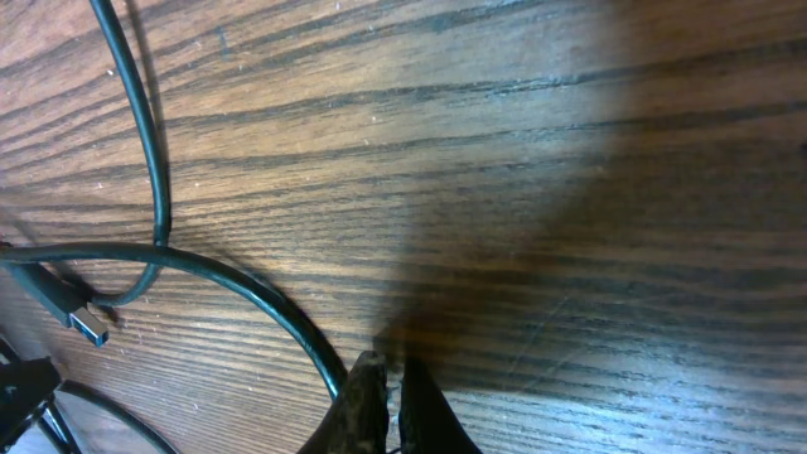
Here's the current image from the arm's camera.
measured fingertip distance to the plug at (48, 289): 14 cm
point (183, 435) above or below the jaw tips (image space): below
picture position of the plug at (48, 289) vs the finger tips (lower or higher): higher
